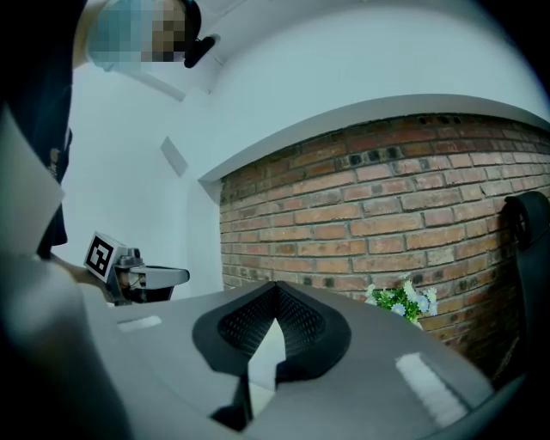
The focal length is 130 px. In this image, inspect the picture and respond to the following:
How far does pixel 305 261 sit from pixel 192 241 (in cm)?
56.3

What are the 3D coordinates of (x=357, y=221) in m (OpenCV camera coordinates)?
(0.257, 0.009, 0.376)

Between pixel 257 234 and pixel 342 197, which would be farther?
pixel 257 234

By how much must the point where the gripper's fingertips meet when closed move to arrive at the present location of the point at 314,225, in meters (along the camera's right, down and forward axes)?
(0.138, -0.027, 0.345)

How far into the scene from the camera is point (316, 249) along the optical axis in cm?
43.7

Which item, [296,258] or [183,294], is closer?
[296,258]

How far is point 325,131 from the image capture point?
0.393m

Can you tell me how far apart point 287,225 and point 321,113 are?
40.4cm

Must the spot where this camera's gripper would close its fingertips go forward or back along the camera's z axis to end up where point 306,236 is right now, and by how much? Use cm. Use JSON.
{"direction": "forward", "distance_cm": 35.6}

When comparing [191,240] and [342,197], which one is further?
[191,240]

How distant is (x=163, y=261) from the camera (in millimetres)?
561

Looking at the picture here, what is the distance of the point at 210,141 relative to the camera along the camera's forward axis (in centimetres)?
62.4

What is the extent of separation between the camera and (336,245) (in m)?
0.404

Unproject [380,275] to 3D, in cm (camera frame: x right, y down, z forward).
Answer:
(31.7, 17.6, 32.0)

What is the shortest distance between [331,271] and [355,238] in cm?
13.7

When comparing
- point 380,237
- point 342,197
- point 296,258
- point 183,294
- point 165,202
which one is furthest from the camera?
point 165,202

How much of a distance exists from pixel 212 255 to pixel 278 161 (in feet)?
1.990

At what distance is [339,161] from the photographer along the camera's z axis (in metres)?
0.418

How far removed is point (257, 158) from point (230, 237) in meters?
0.425

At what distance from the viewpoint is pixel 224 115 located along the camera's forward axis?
23.21 inches

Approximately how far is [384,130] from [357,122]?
0.115 metres

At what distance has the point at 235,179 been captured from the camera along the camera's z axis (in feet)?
2.293

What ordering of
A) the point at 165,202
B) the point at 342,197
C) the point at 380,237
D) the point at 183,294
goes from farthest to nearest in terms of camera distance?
1. the point at 165,202
2. the point at 183,294
3. the point at 342,197
4. the point at 380,237

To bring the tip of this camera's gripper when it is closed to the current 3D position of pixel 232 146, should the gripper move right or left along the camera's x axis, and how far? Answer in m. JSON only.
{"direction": "left", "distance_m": 0.187}

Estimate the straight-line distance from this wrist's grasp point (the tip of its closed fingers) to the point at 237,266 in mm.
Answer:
590

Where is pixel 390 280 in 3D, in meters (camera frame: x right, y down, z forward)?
(0.345, 0.190, 0.299)

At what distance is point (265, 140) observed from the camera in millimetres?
431
